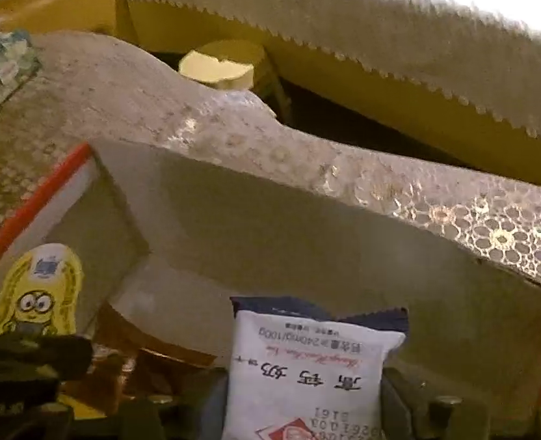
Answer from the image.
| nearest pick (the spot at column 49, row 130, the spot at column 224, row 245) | the spot at column 224, row 245 |
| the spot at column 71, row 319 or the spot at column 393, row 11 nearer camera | the spot at column 71, row 319 |
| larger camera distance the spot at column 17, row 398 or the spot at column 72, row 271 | the spot at column 72, row 271 |
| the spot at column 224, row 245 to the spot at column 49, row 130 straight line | 32.7 centimetres |
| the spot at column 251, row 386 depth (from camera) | 12.9 centimetres |
